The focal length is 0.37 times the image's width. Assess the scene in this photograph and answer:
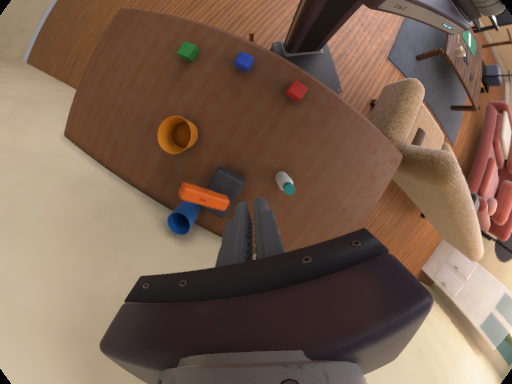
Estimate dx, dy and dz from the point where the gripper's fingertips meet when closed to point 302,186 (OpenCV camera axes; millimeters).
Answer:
(149, -36, 389)

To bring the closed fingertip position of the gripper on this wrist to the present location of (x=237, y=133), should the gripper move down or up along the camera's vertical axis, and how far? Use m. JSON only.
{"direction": "up", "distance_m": 0.188}

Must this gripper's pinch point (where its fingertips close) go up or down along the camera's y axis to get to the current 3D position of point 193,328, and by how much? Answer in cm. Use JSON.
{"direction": "down", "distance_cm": 2.2}

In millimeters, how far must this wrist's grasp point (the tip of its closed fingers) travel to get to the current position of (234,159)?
383

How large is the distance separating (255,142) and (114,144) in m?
0.50

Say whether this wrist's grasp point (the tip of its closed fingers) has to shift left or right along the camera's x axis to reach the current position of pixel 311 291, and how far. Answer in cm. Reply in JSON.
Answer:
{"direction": "right", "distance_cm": 2.0}

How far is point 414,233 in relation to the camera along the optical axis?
1.70 metres

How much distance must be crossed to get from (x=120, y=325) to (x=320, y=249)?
8.4cm

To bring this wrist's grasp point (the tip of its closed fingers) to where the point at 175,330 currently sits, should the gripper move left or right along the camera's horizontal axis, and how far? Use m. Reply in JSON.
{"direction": "left", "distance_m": 0.022}

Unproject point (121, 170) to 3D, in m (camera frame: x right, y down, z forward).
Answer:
(-0.476, -0.076, 0.542)

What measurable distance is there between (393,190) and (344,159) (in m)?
1.46

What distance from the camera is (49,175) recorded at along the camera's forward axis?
30.6 cm

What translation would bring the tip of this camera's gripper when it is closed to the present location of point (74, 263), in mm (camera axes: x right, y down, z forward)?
(-344, 118, 34)

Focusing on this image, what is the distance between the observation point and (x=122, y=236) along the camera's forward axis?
366 millimetres

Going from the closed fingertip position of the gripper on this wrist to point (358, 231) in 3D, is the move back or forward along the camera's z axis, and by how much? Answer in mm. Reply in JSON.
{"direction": "back", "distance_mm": 115}

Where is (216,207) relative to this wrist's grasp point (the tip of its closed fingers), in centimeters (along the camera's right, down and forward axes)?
(-9.6, 2.0, 27.8)

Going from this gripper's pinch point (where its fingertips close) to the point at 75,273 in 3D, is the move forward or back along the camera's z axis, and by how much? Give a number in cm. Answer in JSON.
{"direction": "forward", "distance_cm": 2.1}

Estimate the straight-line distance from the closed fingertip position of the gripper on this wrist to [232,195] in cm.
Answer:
34.1

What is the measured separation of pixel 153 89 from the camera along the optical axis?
469 mm

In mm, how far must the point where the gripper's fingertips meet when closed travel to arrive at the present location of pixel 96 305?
318
